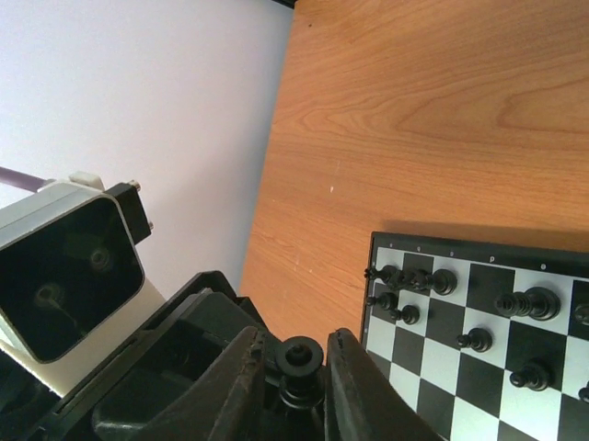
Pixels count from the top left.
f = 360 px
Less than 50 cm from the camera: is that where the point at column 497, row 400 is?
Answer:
Yes.
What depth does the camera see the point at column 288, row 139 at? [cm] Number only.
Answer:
56.3
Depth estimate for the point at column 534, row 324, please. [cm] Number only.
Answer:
21.2
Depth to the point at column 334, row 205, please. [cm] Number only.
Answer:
43.6
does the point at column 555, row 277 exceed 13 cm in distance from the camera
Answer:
Yes.
